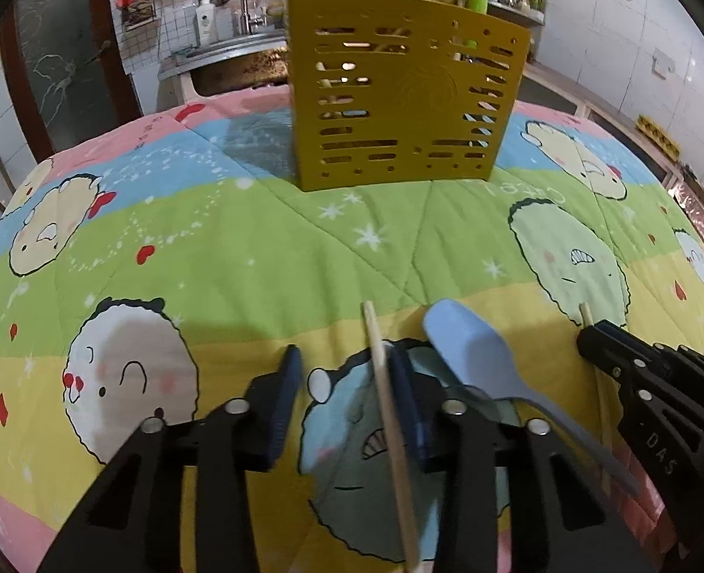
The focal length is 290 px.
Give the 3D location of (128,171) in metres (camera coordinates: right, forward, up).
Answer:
(-0.210, 0.197, 0.108)

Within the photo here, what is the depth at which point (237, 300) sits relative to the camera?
13.4 cm

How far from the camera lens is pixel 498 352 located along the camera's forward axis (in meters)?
0.12

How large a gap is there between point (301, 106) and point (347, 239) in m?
0.08

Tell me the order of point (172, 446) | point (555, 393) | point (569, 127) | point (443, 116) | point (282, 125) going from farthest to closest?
point (569, 127) > point (282, 125) > point (443, 116) > point (555, 393) > point (172, 446)

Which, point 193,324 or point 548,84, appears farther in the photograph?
point 548,84

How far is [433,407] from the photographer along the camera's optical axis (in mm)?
82

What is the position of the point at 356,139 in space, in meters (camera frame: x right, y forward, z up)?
(0.003, 0.162, 0.089)

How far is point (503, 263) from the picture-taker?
151 mm

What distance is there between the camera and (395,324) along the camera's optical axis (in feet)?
0.43

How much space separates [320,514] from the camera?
8.5 centimetres

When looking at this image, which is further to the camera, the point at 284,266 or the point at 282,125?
the point at 282,125

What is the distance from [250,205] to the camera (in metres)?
0.17

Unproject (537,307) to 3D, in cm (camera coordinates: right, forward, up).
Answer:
(10.2, 13.6, -1.2)

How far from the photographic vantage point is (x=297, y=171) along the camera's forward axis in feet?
0.64

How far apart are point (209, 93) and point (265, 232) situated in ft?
3.16

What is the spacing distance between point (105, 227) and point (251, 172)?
0.411 feet

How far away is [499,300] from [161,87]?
1542 mm

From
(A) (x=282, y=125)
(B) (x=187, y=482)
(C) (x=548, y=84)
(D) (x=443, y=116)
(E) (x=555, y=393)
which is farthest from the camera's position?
(C) (x=548, y=84)

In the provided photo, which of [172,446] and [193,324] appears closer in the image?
[172,446]

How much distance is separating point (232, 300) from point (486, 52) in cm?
20.5

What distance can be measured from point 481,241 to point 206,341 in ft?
0.52

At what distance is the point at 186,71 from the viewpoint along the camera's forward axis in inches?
22.23
